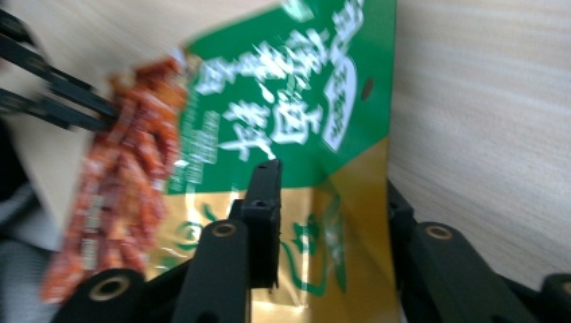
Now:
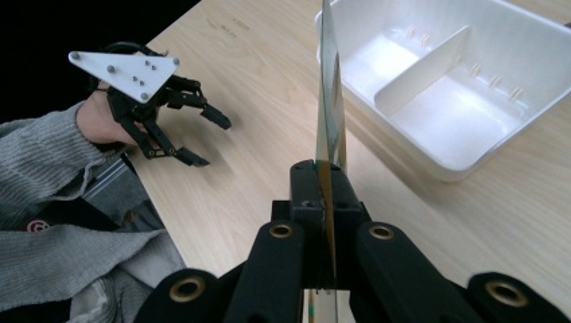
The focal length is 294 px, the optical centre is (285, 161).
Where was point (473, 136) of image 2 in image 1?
out of view
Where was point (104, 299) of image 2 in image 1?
out of view
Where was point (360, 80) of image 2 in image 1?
out of view
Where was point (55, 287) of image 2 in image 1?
out of view
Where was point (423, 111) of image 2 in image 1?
out of view
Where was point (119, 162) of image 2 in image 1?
hidden
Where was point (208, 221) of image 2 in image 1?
hidden
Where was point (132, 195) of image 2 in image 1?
hidden
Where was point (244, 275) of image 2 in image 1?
on the gripper
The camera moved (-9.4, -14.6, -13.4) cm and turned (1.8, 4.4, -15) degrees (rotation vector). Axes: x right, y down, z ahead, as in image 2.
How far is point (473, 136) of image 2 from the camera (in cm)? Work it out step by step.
In image 1: out of view, so can't triangulate
Estimated depth ≈ 31.4 cm
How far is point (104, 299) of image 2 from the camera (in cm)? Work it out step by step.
In image 1: out of view, so can't triangulate
Estimated depth ≈ 36.1 cm
